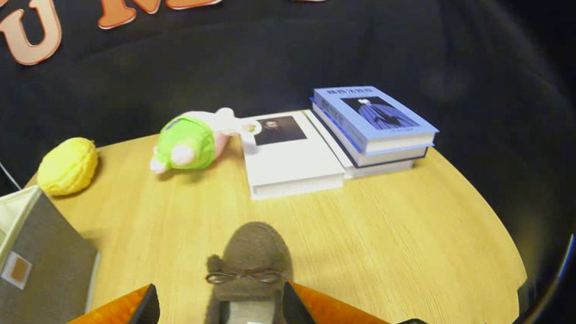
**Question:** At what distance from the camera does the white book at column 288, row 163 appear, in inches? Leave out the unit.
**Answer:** 17.2

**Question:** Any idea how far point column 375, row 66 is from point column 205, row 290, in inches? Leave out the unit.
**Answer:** 32.5

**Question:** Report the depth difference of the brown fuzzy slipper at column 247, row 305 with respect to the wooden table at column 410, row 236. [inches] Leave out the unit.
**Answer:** -5.1

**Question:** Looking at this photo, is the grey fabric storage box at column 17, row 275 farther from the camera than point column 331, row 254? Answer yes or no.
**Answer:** No

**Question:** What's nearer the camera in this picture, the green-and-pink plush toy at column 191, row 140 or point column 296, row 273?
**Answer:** point column 296, row 273

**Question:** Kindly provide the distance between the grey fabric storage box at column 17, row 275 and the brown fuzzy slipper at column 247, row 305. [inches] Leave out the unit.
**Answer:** 9.7

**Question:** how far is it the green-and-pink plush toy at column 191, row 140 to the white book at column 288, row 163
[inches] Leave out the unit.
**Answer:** 6.8

